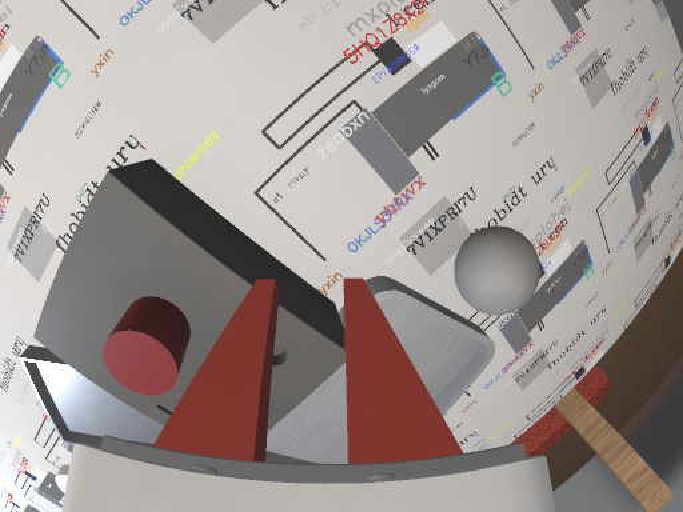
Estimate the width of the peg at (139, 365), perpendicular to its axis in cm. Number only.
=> 4.0
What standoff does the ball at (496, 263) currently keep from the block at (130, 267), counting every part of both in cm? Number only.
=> 8.8
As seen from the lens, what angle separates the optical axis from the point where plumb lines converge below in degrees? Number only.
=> 24
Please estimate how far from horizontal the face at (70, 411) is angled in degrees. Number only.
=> 0
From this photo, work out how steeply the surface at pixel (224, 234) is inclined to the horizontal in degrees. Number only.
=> 90
